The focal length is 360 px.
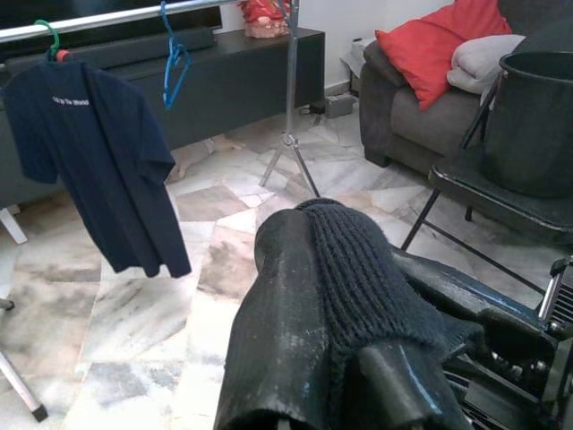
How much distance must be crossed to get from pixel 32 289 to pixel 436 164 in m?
1.32

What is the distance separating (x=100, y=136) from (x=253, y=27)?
1.08 meters

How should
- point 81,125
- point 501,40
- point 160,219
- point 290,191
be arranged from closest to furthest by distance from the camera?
point 81,125
point 160,219
point 501,40
point 290,191

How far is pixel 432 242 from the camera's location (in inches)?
50.67

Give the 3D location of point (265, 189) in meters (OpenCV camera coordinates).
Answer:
(-0.089, -0.116, 1.590)

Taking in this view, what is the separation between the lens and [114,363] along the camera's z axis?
0.97 m

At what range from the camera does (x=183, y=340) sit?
1016 millimetres

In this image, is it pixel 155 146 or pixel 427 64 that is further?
pixel 427 64

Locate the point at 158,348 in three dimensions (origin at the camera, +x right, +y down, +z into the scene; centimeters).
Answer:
(-35.1, 36.7, 99.9)

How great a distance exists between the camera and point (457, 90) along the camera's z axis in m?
1.29

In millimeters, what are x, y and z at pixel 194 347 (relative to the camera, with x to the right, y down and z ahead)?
(-252, 362, 999)

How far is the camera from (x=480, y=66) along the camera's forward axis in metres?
1.18

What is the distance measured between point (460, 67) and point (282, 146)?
0.68m

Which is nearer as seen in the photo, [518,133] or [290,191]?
[518,133]

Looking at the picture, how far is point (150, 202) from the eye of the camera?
2.930ft

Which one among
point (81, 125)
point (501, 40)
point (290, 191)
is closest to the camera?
point (81, 125)

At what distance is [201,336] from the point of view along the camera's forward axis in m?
1.02

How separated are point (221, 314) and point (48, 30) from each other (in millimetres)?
808

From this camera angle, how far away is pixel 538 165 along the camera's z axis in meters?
0.83

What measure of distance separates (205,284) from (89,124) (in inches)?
23.59

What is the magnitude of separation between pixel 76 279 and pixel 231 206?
615 millimetres

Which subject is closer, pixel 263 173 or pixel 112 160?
pixel 112 160

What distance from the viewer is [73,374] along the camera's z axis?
0.95 metres
